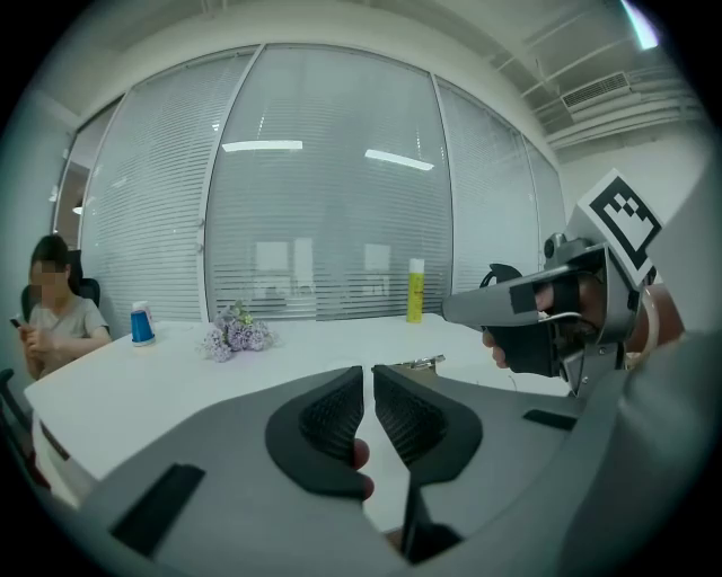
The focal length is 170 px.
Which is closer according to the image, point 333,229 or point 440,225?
point 333,229

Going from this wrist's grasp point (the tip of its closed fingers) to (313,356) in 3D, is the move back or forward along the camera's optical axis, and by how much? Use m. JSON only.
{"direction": "forward", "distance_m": 0.256}

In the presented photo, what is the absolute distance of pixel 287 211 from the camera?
56.4 cm

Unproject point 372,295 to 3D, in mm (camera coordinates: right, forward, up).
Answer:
(41, 682, -39)

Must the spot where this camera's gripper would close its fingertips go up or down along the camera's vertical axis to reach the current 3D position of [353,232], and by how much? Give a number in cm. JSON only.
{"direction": "up", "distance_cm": 25.9}

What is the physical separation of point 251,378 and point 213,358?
0.398 feet

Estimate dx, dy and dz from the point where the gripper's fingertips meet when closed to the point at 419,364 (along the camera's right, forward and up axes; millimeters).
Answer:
(94, 175, -89)

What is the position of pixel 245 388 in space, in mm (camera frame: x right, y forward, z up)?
(-206, 237, -180)

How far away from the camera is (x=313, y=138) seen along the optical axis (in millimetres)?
542

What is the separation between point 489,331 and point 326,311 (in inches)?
22.62

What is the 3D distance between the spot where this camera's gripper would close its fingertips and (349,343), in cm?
34.7

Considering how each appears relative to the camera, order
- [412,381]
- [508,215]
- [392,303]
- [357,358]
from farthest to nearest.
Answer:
[508,215] > [392,303] > [357,358] > [412,381]

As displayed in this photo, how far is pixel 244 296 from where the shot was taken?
56.2cm

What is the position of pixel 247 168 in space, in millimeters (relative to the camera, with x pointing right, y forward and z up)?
(-438, 499, 449)

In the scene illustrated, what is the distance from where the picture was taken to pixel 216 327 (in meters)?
0.34

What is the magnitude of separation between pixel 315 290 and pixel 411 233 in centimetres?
45.8

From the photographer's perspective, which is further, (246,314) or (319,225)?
(319,225)

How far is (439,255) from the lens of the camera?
74.2cm

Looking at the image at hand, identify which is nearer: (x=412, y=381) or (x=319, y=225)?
(x=412, y=381)

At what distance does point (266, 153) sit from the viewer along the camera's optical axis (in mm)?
508

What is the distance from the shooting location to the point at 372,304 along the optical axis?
0.69m

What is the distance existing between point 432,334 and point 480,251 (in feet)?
2.09

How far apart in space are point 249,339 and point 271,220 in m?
0.42

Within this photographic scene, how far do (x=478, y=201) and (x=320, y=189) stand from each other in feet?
2.76

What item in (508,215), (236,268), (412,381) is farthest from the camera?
(508,215)

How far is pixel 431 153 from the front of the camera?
2.230 feet

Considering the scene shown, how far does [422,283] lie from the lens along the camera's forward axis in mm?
589
